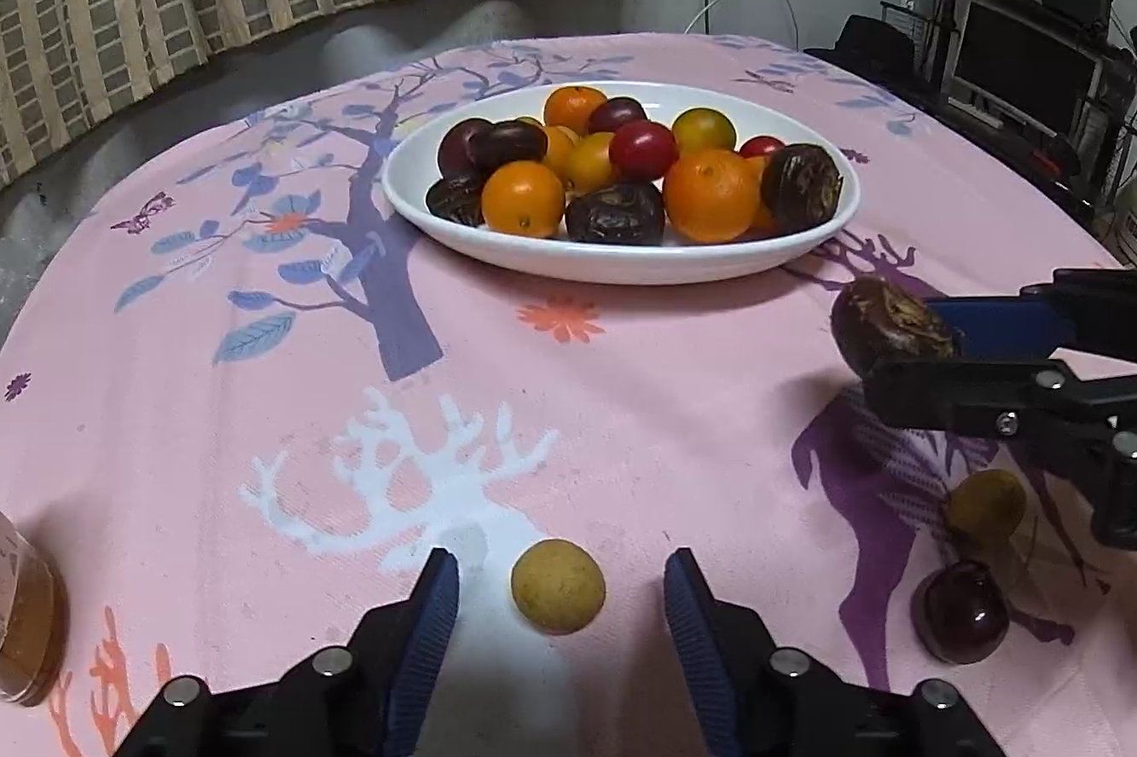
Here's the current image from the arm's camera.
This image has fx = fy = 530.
| the small yellow fruit at pixel (559, 585) est. width (centimetres) | 2.4 |
